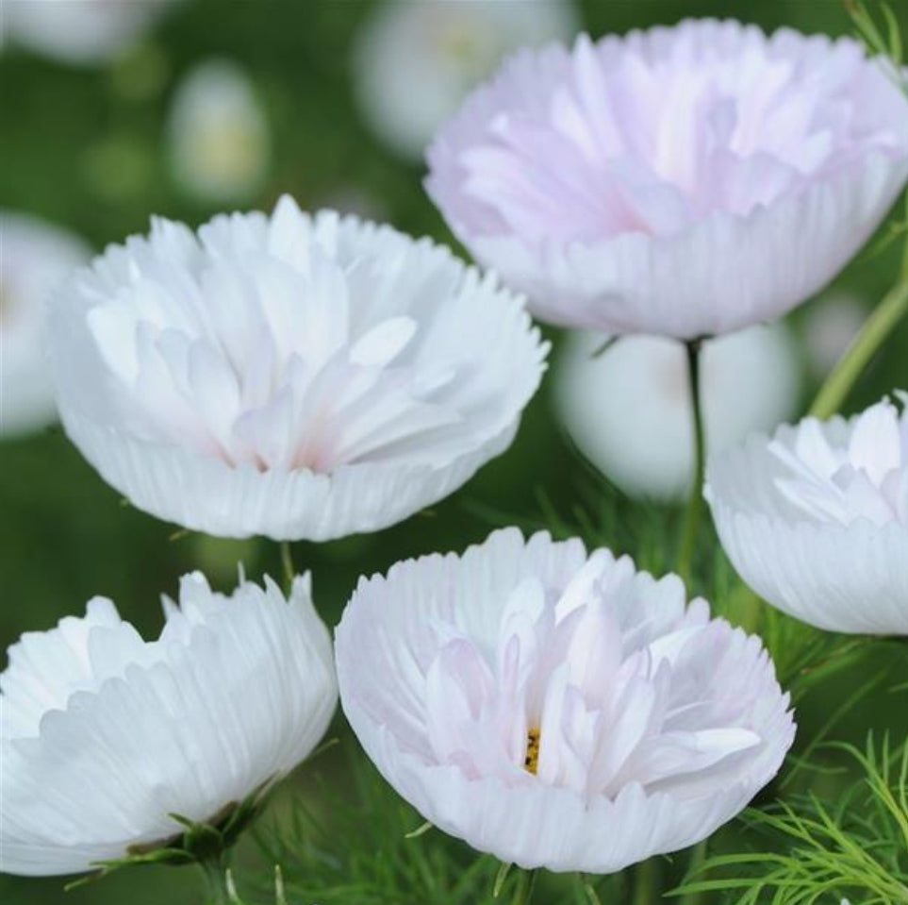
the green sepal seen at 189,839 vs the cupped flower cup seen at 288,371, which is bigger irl cupped flower cup
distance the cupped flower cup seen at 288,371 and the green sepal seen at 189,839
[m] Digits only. 0.061
